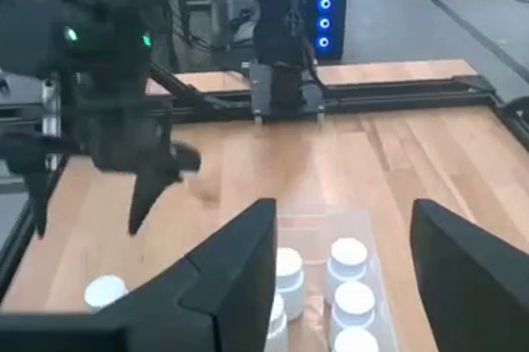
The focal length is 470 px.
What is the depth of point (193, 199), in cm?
64.4
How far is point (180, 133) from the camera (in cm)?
77.5
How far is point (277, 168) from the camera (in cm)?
70.3
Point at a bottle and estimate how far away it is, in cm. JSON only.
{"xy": [292, 280], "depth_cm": 45.2}
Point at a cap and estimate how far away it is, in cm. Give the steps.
Position in the image: (355, 349)
Opposite edges: (334, 348), (377, 348)
Size in pixels = 377 - 334 = 43 px
Actual size ~ 3.6 cm
Distance = focal length * actual size / size in pixels = 470 * 3.6 / 43 = 39.3 cm
